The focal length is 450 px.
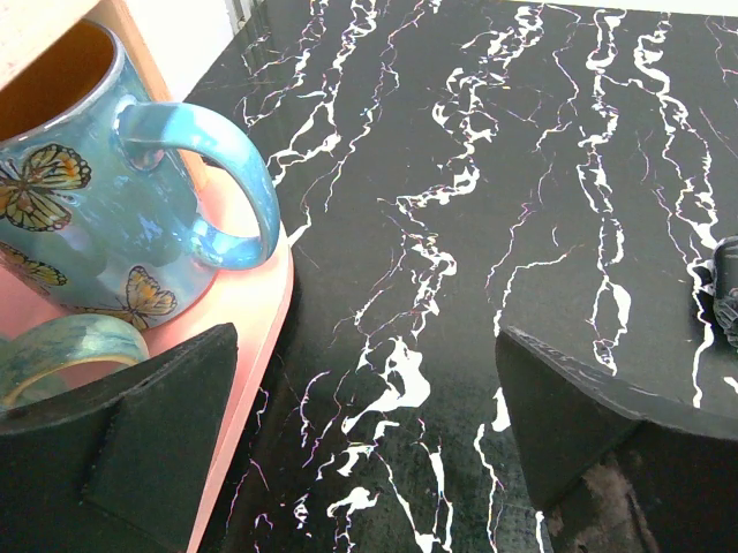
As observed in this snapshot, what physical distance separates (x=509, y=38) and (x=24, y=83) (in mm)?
392

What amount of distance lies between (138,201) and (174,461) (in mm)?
102

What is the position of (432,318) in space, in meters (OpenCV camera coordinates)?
(0.035, 0.021, 0.252)

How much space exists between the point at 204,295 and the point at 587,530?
19.4 cm

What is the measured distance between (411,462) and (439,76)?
0.312 metres

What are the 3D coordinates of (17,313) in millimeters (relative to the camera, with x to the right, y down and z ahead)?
(-161, 15, 203)

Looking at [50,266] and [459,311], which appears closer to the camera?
[50,266]

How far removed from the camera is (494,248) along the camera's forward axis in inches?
10.89

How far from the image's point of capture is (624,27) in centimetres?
40.7

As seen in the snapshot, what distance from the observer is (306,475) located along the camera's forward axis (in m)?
0.209

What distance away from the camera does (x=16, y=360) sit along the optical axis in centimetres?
14.0

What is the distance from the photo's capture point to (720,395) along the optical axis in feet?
0.719

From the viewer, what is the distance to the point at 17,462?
57 millimetres

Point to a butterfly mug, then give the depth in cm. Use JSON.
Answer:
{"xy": [105, 220], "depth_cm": 16.1}

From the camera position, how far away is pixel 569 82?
0.366 metres

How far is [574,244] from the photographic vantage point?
0.274m

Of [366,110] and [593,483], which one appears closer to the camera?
[593,483]

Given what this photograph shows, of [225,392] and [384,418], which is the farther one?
[384,418]
